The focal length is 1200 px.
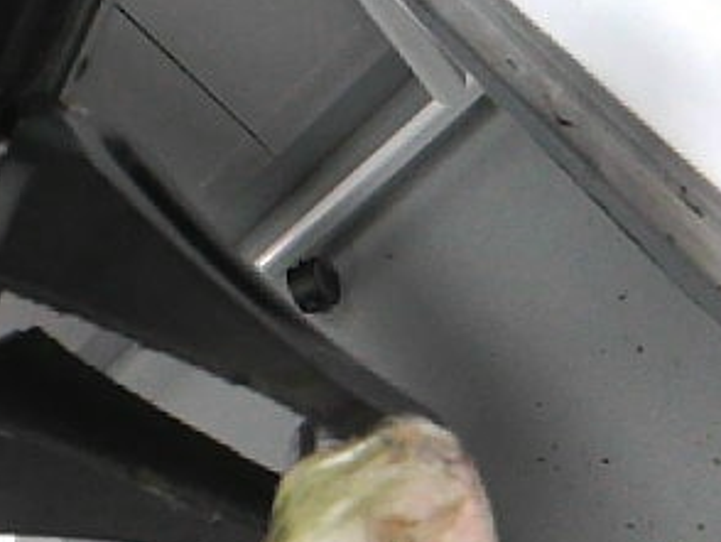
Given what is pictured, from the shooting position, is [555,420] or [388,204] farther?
[388,204]

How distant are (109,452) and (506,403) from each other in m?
1.07

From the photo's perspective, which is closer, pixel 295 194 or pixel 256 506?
pixel 256 506

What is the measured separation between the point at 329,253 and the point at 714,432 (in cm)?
49.4

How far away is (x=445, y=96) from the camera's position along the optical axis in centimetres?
131.9

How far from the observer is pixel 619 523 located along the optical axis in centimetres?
111.0

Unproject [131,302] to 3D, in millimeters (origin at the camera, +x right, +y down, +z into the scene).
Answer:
(-31, 4, 162)

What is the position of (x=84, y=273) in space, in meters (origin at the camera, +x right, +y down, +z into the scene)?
(-0.037, 0.000, 0.161)

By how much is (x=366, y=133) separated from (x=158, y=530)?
121.4cm

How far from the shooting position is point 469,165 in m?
1.36

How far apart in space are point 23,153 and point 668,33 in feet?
0.57

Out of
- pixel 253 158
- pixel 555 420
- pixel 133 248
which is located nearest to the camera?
pixel 133 248

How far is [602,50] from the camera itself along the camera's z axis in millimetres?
306

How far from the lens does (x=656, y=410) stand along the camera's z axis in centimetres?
114.3

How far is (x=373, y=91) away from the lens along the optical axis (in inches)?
52.81

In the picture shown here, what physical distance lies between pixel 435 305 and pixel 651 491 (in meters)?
0.32

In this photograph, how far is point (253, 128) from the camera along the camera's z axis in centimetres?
130.9

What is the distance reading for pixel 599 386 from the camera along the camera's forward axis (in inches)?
46.51

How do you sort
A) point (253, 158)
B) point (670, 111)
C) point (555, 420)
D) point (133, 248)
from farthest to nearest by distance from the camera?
point (253, 158) > point (555, 420) > point (670, 111) > point (133, 248)

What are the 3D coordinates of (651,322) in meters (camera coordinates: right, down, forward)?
(0.284, 0.051, 1.186)

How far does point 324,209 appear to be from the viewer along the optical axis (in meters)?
1.38

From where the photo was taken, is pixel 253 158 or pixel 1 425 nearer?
pixel 1 425

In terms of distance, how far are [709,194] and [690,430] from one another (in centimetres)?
88.1
